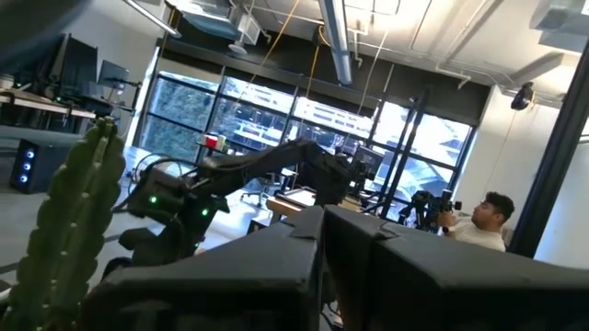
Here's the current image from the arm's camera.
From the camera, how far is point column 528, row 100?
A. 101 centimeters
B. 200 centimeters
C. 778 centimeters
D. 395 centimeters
D.
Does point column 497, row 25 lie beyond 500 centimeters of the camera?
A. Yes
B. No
B.
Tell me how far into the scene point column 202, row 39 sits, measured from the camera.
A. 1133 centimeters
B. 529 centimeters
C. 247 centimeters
B.
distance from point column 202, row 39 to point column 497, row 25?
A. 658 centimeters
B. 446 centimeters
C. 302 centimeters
B.
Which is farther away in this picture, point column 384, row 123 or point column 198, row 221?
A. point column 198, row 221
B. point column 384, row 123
B.
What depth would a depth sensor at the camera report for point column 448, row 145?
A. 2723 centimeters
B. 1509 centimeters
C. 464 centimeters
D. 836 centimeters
C.
